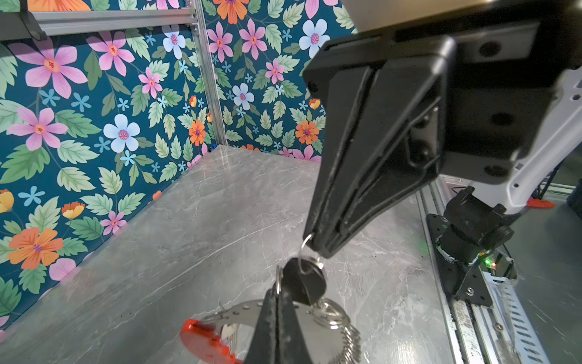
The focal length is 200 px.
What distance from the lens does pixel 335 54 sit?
107 millimetres

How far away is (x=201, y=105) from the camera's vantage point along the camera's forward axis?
2.467 ft

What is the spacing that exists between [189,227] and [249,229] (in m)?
0.154

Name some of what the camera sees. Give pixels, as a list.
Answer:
- black key [309, 282]
- keyring [234, 313]

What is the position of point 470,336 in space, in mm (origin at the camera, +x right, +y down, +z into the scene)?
(313, 232, 331)

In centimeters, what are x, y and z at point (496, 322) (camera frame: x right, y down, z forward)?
(36.7, 21.7, 34.1)

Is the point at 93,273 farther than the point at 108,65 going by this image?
No

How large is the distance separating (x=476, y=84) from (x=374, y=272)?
1.347ft

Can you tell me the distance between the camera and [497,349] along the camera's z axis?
31.7cm

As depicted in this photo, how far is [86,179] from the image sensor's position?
45.5 cm

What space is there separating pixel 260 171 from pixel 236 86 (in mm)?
308

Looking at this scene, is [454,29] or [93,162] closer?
[454,29]

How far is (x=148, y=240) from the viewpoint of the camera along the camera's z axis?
0.486 meters

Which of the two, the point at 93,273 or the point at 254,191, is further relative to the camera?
the point at 254,191

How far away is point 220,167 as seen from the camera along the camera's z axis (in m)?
0.711

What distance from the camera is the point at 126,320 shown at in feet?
1.184

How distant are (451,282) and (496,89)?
0.447 m

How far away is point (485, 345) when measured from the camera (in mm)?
322
